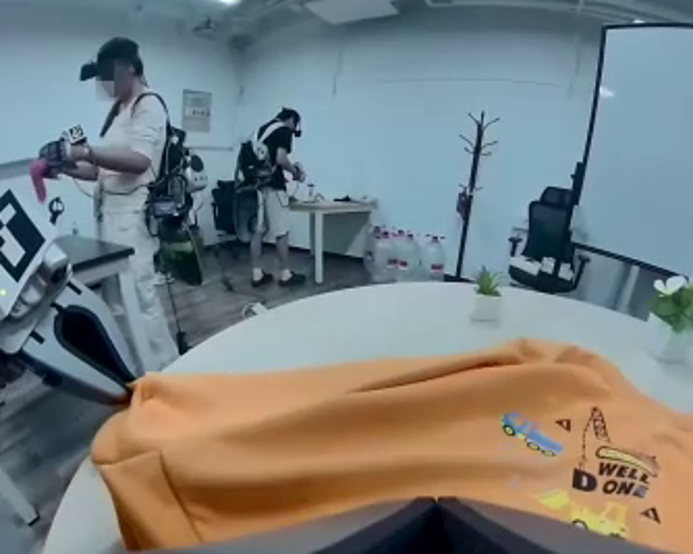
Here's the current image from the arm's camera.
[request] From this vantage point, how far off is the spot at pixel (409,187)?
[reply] 3386 millimeters
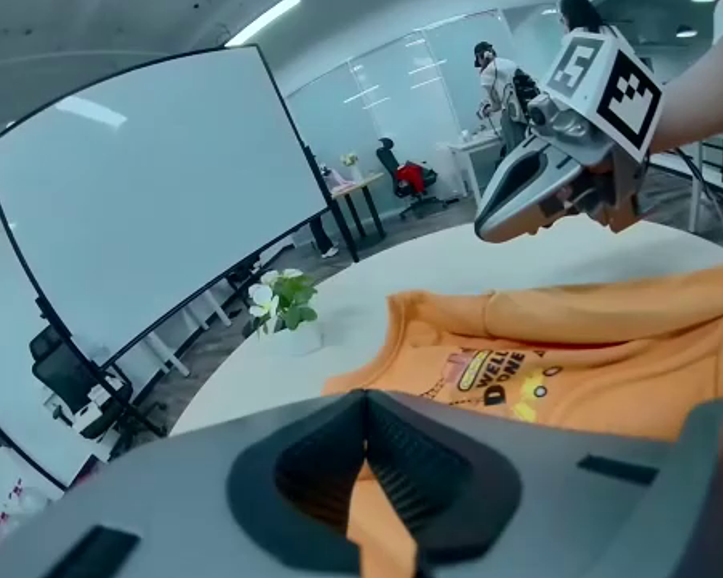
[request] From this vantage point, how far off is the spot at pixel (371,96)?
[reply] 2802 millimeters
